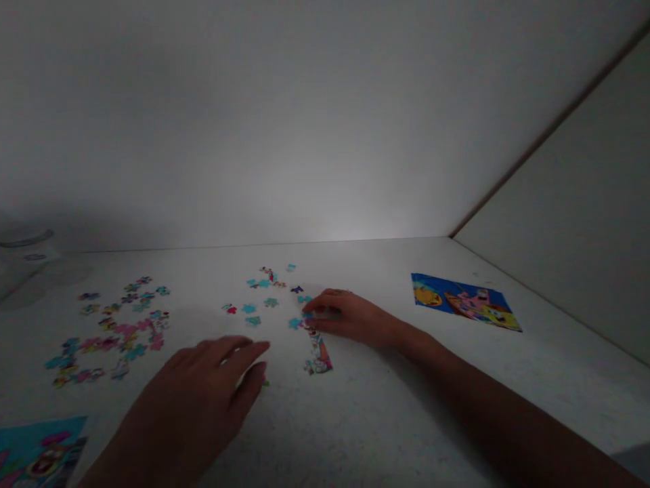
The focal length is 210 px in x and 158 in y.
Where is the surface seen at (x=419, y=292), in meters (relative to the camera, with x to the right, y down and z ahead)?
(0.170, 0.119, 0.419)

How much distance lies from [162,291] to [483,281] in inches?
24.00

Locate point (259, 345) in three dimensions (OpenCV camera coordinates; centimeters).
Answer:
(-7.1, 14.4, 21.7)

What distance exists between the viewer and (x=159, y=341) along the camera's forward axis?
25.1 centimetres

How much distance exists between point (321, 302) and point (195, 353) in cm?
17.5

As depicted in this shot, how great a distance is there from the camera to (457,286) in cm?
45.3

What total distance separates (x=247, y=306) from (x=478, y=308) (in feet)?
1.295

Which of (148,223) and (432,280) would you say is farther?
(432,280)

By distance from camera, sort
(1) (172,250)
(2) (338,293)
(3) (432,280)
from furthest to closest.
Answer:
1. (3) (432,280)
2. (1) (172,250)
3. (2) (338,293)

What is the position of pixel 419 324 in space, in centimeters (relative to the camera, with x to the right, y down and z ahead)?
(14.3, 16.6, 35.5)

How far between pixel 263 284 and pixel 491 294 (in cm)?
43.1

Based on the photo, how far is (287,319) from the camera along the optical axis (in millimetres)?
316

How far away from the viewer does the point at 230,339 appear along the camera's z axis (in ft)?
0.673

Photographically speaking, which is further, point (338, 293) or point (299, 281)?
point (299, 281)

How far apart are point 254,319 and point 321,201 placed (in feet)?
1.037

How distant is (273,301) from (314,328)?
84mm

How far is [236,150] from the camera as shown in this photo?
0.373m

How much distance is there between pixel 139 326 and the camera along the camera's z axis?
0.261 meters

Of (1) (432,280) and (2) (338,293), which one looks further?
(1) (432,280)

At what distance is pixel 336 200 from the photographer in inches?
17.63

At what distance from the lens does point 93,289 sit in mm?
294

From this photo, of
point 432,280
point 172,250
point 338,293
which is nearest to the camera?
point 338,293

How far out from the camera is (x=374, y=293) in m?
0.395
